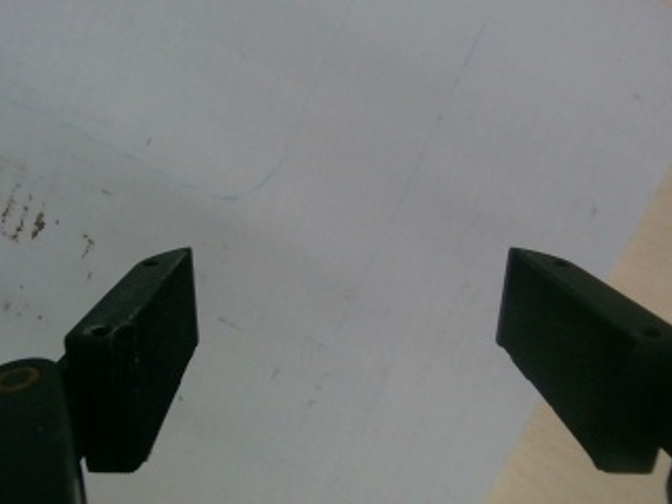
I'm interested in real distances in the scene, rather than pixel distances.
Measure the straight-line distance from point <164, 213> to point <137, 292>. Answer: 19.8 cm
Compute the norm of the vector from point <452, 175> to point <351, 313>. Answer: 9.6 cm
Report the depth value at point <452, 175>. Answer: 25.9 cm
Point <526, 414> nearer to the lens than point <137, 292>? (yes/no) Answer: No
